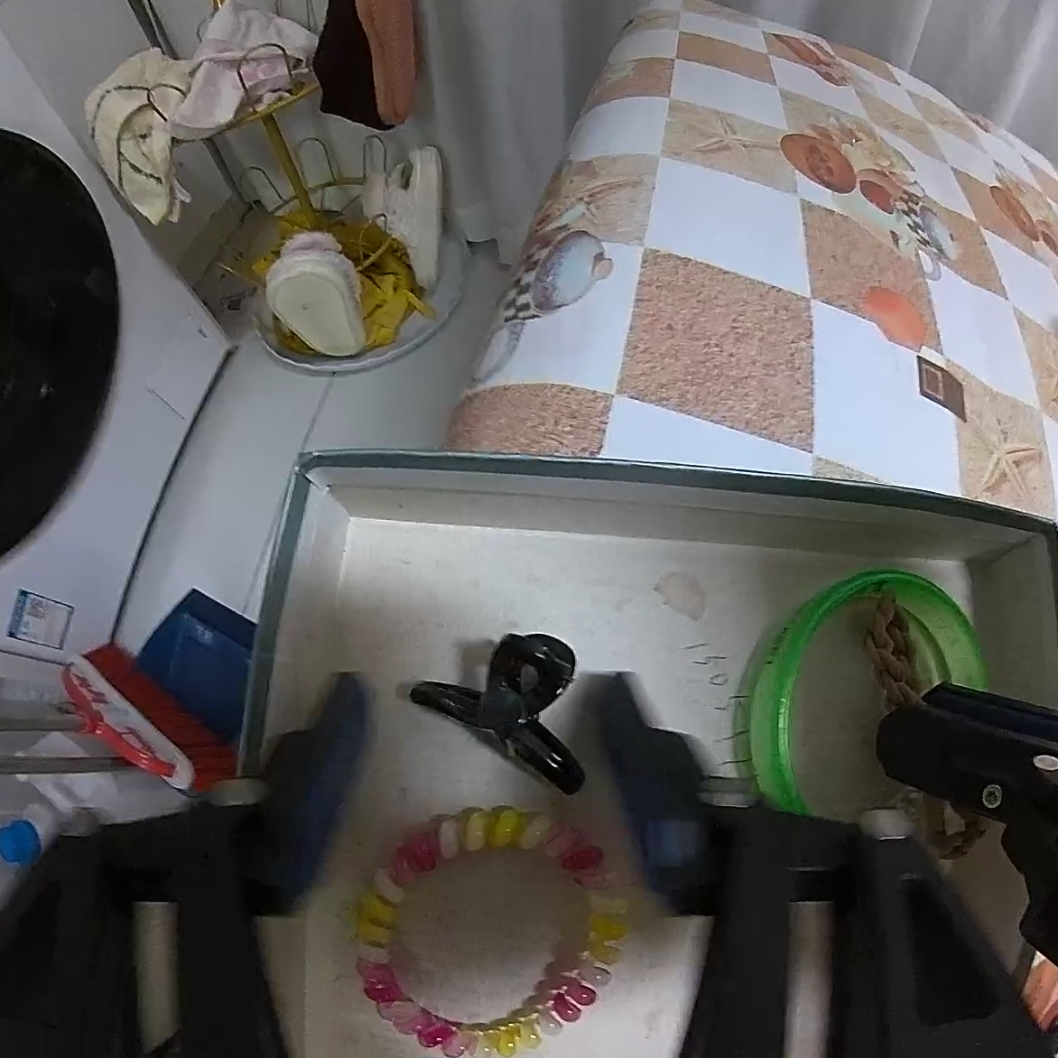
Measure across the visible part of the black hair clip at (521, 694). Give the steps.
Actual size ~ 2.6 cm
Endpoints: (494, 739), (556, 638)
Size in the image = sqrt((556 - 494)**2 + (739 - 638)**2) = 119 px
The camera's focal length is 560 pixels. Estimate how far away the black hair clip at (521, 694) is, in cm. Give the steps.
Depth = focal length * actual size / size in the image = 560 * 2.6 / 119 = 12.2 cm
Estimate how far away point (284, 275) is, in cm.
61.9
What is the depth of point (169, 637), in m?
0.733
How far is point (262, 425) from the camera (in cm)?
84.3
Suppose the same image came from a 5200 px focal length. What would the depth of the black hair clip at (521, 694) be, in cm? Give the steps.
Depth = focal length * actual size / size in the image = 5200 * 2.6 / 119 = 113.6 cm
